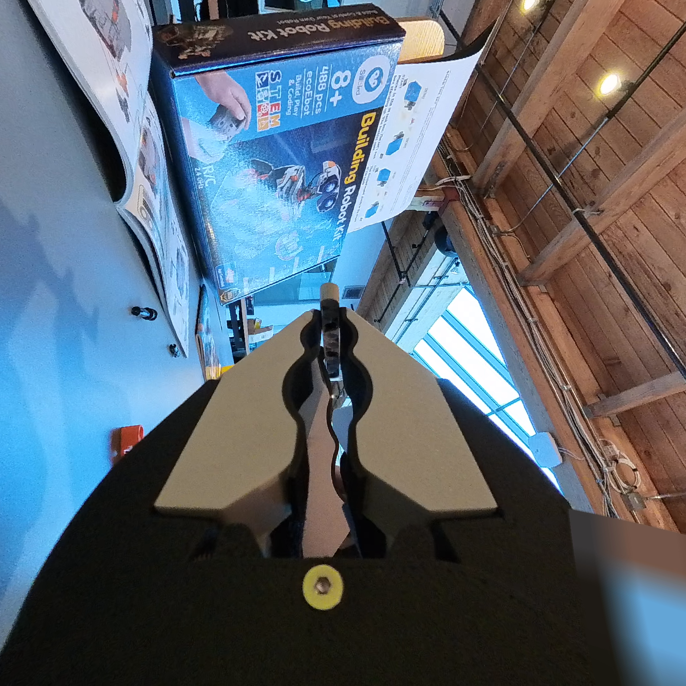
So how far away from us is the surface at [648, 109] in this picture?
About 2.400 metres
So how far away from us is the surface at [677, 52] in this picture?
About 2.234 metres
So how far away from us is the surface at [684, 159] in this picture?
About 2.239 metres
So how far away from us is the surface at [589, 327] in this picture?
About 2.951 metres
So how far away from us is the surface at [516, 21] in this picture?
About 3.368 metres
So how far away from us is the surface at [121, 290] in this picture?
About 0.177 metres
